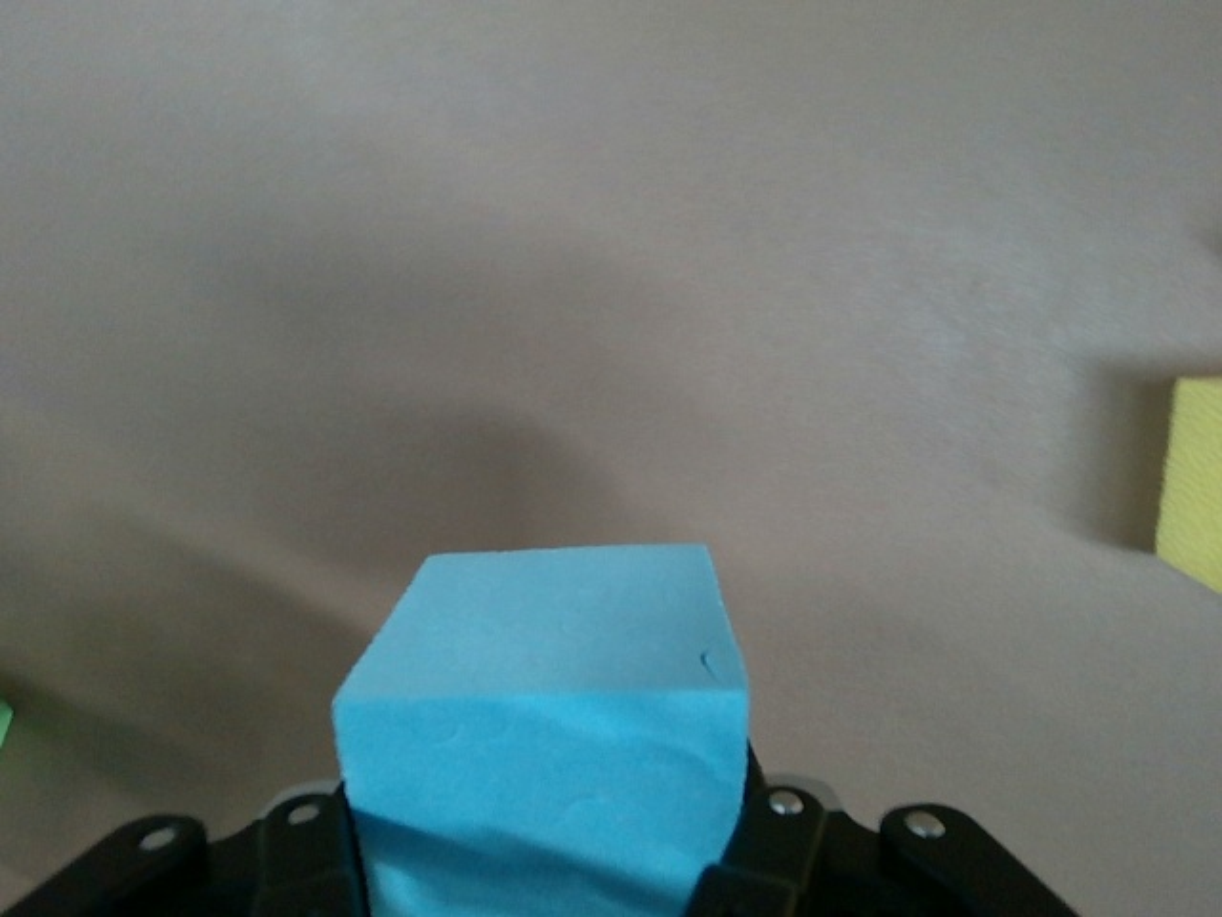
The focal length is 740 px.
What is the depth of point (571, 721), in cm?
10.1
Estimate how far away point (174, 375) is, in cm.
26.8
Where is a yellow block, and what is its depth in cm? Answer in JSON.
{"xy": [1190, 516], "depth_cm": 22.3}
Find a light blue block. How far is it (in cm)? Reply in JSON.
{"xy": [541, 717], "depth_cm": 10.1}
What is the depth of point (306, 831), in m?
0.107
